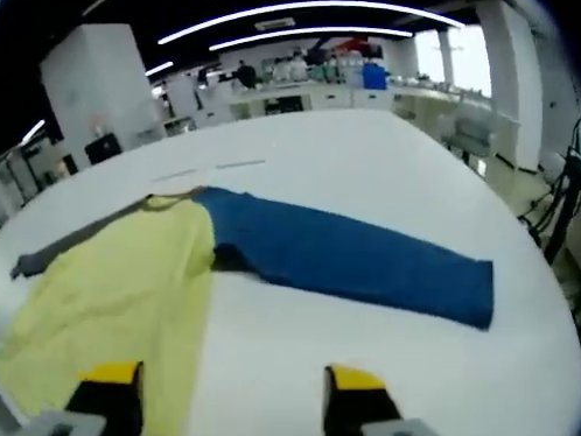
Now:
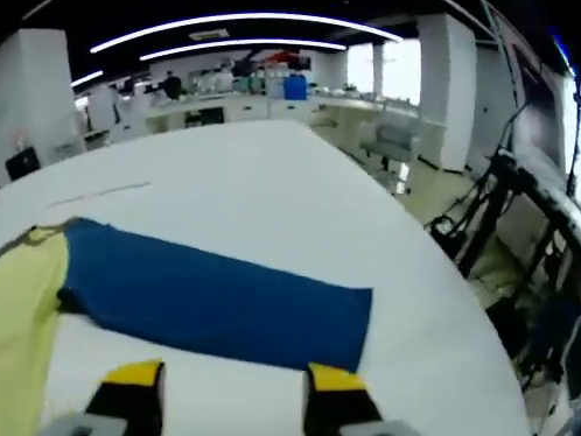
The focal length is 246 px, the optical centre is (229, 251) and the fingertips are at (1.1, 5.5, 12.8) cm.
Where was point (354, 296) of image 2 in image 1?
[479, 266]
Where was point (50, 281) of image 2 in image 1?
[195, 241]
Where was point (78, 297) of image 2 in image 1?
[242, 254]
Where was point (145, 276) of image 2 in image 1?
[304, 237]
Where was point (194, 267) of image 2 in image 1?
[346, 231]
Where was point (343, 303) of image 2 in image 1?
[472, 270]
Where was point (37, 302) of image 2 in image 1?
[184, 260]
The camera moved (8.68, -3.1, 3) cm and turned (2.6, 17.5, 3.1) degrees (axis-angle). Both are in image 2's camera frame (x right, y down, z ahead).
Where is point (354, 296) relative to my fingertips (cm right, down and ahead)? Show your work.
Same point in image 1: (479, 266)
Lens distortion: too large to triangulate
Depth by eye ≈ 20.0 cm
Right of the camera ≈ 11.3 cm
Down from the camera ≈ 4.1 cm
From the fingertips = (right, down, depth) − fingertips = (11.3, 4.1, 20.0) − (1.1, 5.5, 12.8) = (10.2, -1.4, 7.2) cm
Between the fingers? no
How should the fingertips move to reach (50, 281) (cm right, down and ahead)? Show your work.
Same point in image 1: (195, 241)
Lens distortion: too large to triangulate
Depth by eye ≈ 23.9 cm
Right of the camera ≈ -21.6 cm
Down from the camera ≈ 3.6 cm
From the fingertips = (right, down, depth) − fingertips = (-21.6, 3.6, 23.9) − (1.1, 5.5, 12.8) = (-22.7, -1.9, 11.1) cm
Between the fingers? no
